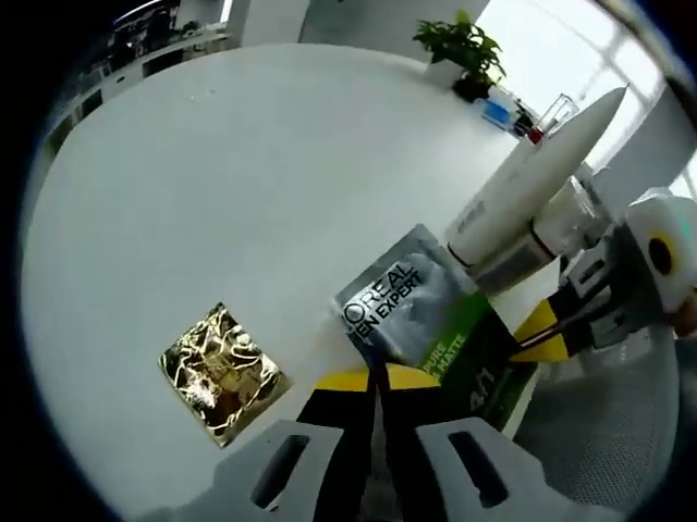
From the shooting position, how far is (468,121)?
0.480 meters

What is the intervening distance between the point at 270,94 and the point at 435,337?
1.283 ft

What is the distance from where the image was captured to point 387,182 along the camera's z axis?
0.714 feet

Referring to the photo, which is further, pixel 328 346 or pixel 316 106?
pixel 316 106

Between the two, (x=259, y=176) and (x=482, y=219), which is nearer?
(x=482, y=219)

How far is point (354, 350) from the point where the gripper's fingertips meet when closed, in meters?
0.010

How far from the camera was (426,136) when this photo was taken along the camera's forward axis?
0.312m

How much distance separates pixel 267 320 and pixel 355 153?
190mm

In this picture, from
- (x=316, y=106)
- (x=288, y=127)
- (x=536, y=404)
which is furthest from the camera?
(x=316, y=106)

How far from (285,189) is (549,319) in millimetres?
225

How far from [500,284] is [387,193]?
129 mm

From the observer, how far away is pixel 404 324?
0.419 feet

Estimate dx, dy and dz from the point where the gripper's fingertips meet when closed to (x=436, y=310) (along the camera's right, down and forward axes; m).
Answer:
(0.041, -0.025, 0.008)

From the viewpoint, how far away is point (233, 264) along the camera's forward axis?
0.132 meters

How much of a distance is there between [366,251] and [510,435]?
19.8 cm

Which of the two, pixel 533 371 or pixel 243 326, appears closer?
pixel 243 326

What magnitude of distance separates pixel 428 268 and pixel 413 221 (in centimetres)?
7.4

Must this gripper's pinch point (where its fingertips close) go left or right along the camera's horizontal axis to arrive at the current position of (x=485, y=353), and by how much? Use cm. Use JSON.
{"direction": "right", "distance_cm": 7.8}

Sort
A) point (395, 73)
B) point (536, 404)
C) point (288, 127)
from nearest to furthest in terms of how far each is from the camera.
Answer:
point (536, 404)
point (288, 127)
point (395, 73)

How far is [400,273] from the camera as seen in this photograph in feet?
0.449

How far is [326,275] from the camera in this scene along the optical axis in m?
0.150

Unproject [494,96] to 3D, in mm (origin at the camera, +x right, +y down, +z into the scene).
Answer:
(429, -595, 545)

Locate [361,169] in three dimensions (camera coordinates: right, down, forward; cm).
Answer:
(-1.0, -9.9, 21.6)

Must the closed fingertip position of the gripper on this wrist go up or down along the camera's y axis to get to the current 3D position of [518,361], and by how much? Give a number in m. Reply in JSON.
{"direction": "down", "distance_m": 0.018}

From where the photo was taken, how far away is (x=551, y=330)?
0.120 meters

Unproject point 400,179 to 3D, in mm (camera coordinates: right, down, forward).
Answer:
(30, -91, 227)

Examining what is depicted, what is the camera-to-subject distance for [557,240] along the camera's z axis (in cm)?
10.5
